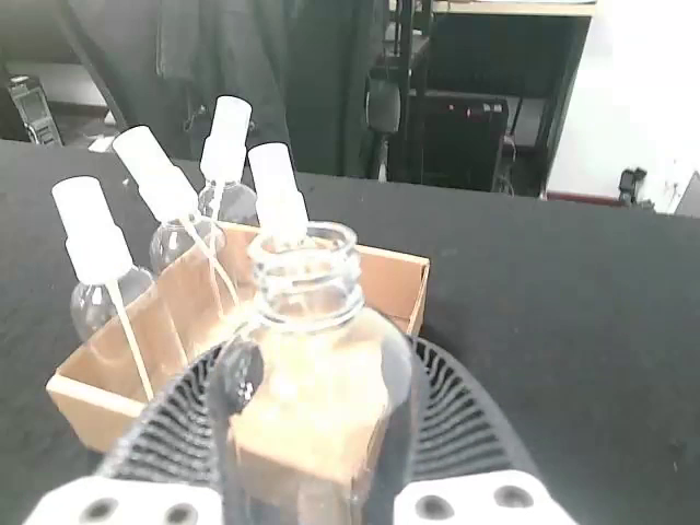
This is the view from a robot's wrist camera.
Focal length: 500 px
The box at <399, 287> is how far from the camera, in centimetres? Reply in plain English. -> Along the camera's viewing axis, the box at <399, 287> is 31.6 centimetres out.
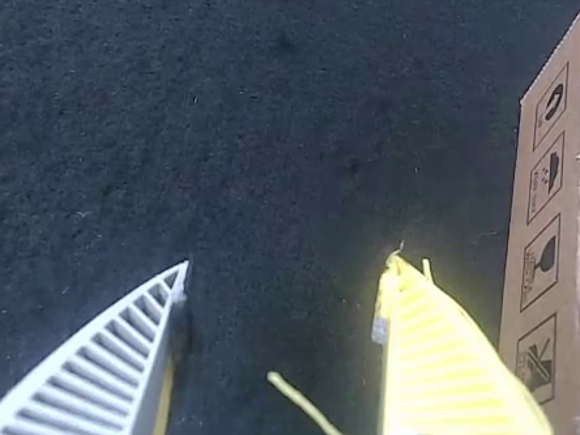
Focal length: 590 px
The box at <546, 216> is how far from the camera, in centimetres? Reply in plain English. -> Along the camera's viewing axis, the box at <546, 216> is 18.5 centimetres out.
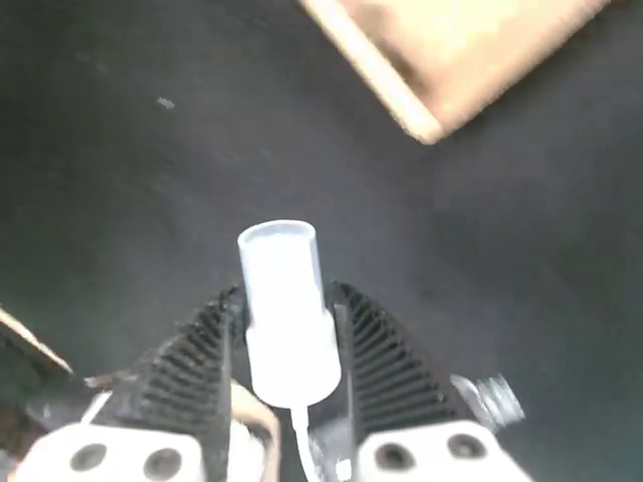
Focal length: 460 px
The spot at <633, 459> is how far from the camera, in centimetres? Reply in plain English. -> Along the camera's viewing axis, the spot at <633, 459> is 27.7 centimetres out.
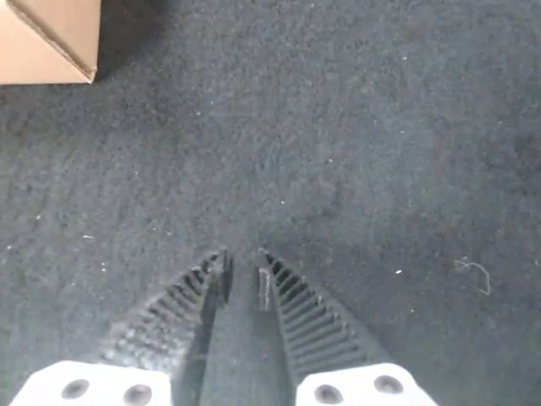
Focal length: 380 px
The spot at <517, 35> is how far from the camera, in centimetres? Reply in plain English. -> Along the camera's viewing axis, the spot at <517, 35> is 14.7 centimetres out.
